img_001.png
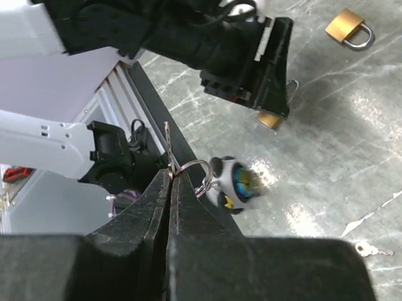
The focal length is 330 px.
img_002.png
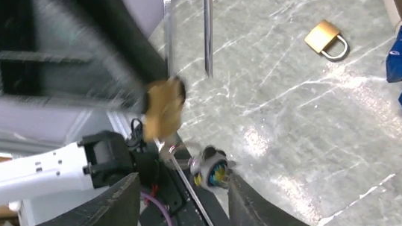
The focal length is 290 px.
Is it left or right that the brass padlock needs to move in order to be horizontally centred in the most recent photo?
Left
